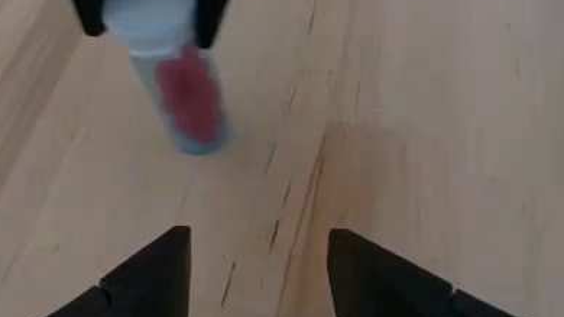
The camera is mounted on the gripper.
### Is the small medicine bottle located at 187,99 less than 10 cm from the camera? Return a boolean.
False

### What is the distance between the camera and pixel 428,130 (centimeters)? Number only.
17.3

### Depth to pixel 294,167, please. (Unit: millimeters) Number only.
166

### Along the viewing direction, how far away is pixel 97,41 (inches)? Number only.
7.8

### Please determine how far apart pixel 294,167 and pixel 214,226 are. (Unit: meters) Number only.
0.035

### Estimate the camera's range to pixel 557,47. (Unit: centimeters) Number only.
19.1

